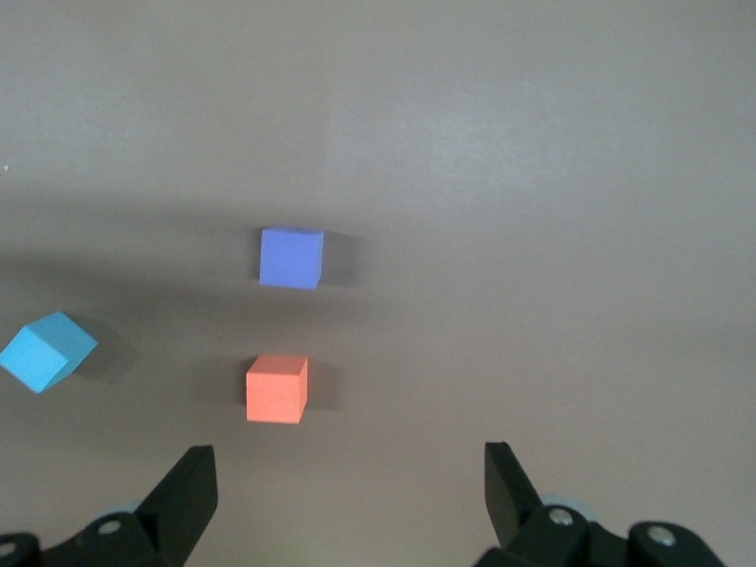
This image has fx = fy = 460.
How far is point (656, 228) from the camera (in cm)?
54.0
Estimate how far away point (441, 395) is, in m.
0.594
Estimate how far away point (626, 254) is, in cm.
54.7
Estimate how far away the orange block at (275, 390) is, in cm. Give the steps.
Actual size ≈ 8.0 cm
Edge pixels: (274, 422), (278, 356)
Size in the image = √((278 − 274)² + (422 − 356)²) = 66 px
Depth = focal length × actual size ÷ size in the image = 460 × 8.0 ÷ 66 = 55.8 cm
